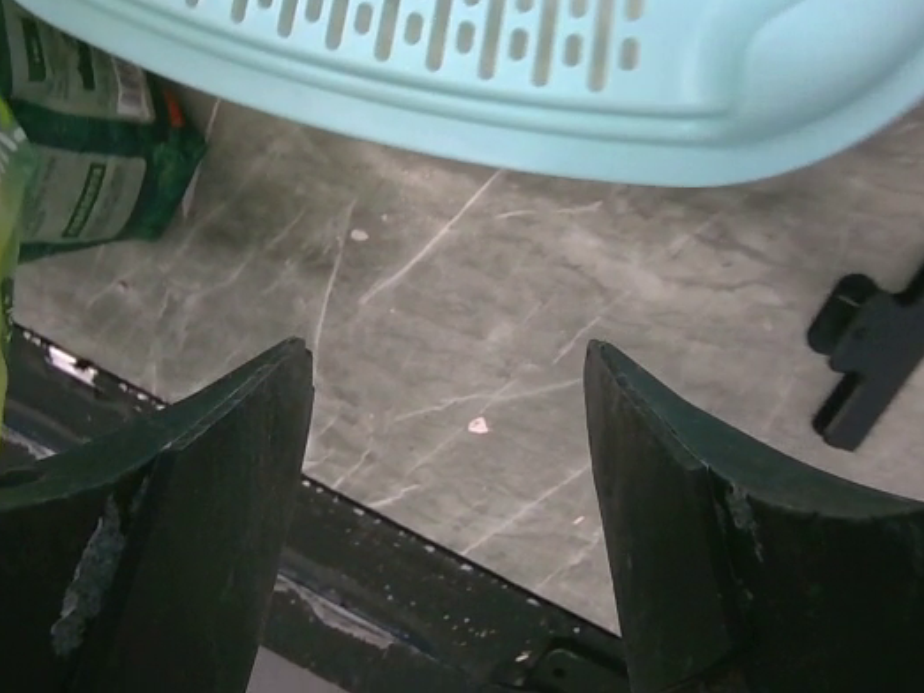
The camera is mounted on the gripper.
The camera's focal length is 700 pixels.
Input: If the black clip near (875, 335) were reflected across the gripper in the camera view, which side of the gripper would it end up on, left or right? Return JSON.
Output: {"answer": "left"}
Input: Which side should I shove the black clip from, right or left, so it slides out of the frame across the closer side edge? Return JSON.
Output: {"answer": "left"}
